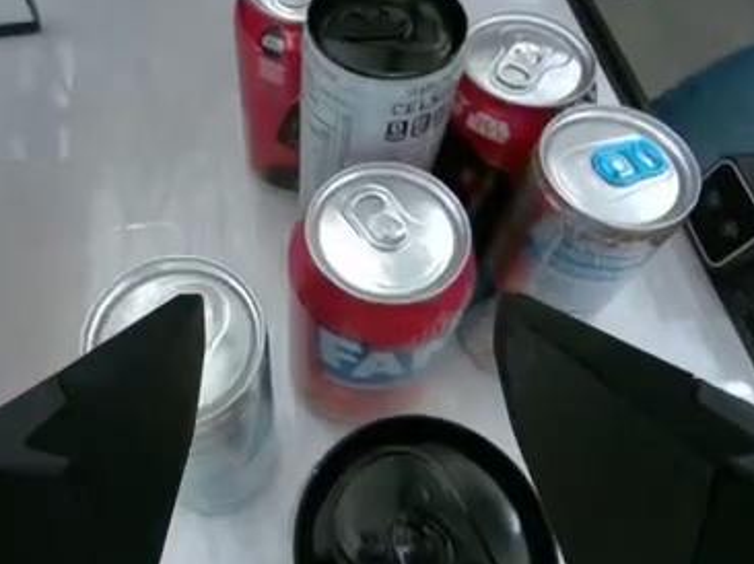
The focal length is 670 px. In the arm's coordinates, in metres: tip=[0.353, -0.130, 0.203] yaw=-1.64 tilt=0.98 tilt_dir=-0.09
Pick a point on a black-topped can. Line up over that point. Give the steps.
Black-topped can: at (413, 490)
Where the gripper would land: (302, 543)
Error right in the image ≈ 0.018 m
Error up in the image ≈ -0.014 m (as if seen from straight overhead; perspective puts the point's pixel above the landing spot)
Image right, in the arm's axes = (cos(yaw), sin(yaw)) = (cos(-1.64), sin(-1.64)) = (-0.069, -0.998)
Image up, in the arm's axes = (-sin(yaw), cos(yaw)) = (0.998, -0.069)
Move = error right × image right + error up × image up = 0.018 × (-0.069, -0.998) + (-0.014) × (0.998, -0.069) = (-0.015, -0.017) m
Target = tip + move = (0.353, -0.130) + (-0.015, -0.017) = (0.338, -0.147) m
Length of the move = √((-0.015)² + (-0.017)²) = 0.023 m
Lined up before moving (within 0.02 m)? 0.023 ≥ 0.02, so no
